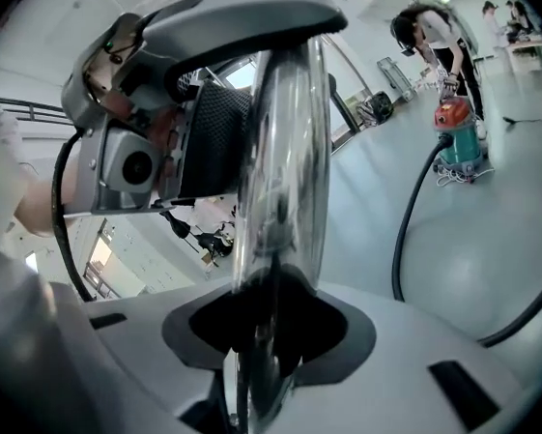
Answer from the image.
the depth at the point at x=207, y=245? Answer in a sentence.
The distance from the camera to the point at x=207, y=245 is 2.1 m.
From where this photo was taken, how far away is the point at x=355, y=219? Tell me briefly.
The scene depth at the point at x=355, y=219 is 1.0 m.
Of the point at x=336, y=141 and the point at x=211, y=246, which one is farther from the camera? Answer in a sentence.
Comparing how far the point at x=211, y=246 and the point at x=336, y=141 are from the camera, the farther is the point at x=336, y=141.
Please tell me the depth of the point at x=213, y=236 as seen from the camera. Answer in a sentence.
The camera sees the point at x=213, y=236 at a depth of 2.1 m.
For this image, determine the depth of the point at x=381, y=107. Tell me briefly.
The depth of the point at x=381, y=107 is 1.9 m.
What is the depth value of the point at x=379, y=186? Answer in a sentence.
The camera sees the point at x=379, y=186 at a depth of 1.1 m.
